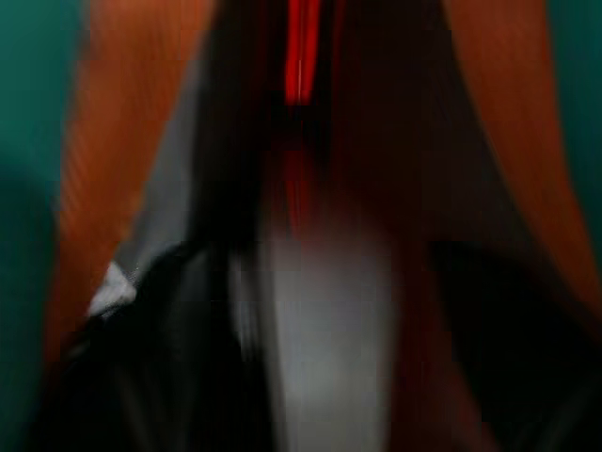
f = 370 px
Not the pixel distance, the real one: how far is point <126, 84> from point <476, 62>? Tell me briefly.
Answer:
Around 0.060 m, point to point.
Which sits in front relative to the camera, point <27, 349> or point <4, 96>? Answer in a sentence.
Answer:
Point <27, 349> is the nearer one.
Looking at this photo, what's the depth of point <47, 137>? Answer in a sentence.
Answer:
It's about 0.080 m away.
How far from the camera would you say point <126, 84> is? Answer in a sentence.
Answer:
The camera is 0.065 m from point <126, 84>.
